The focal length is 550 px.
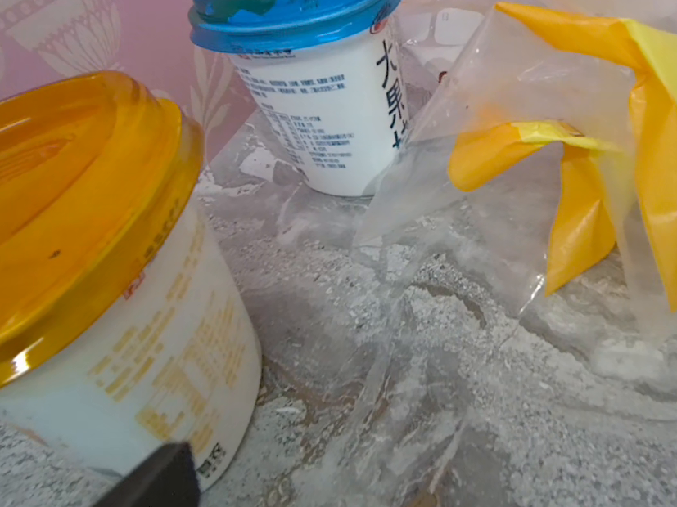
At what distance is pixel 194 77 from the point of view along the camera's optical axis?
436 millimetres

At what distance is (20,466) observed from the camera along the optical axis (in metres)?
0.252

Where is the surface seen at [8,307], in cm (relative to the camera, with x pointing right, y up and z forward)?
(-6.6, -0.9, 13.7)

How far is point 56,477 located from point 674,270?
0.226m

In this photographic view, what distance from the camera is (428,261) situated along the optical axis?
244 mm

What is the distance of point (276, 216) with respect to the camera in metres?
0.302

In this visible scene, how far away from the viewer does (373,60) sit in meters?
0.230

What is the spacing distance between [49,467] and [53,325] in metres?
0.129

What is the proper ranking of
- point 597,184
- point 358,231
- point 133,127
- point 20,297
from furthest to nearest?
point 358,231
point 597,184
point 133,127
point 20,297

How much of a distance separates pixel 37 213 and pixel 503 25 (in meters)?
0.132

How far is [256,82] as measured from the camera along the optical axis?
0.833 feet

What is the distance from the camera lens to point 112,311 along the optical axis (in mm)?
156

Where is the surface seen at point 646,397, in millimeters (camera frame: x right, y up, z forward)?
(100, -44, 172)

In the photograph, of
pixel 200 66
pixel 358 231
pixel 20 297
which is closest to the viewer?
pixel 20 297

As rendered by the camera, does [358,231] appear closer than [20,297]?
No

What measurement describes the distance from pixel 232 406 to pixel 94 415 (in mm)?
51

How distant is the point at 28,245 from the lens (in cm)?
14.1

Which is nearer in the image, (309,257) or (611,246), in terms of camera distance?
(611,246)

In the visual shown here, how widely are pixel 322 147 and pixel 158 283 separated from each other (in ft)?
0.388

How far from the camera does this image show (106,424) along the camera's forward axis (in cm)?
17.2

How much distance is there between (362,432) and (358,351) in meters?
0.031

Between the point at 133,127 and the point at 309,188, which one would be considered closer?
the point at 133,127

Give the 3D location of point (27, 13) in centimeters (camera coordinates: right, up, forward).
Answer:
(-16.6, 12.7, 33.2)
